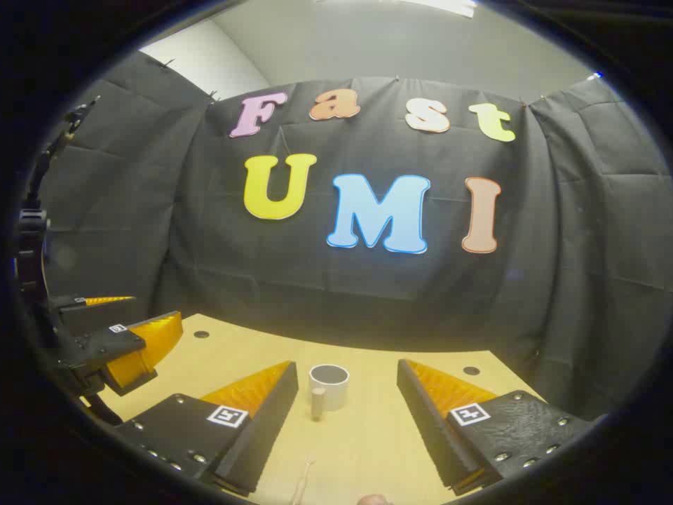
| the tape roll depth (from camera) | No tape roll in view. |
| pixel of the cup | column 329, row 386 |
